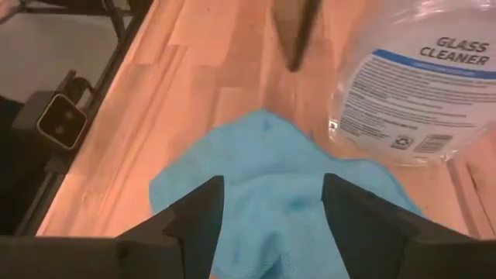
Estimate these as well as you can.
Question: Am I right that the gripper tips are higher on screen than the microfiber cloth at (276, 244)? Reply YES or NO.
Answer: YES.

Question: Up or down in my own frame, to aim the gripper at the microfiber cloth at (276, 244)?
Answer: It's down.

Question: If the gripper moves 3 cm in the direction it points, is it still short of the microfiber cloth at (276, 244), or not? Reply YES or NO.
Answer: YES

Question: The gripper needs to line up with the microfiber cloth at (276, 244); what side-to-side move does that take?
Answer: Just about 0.011 m to the right.

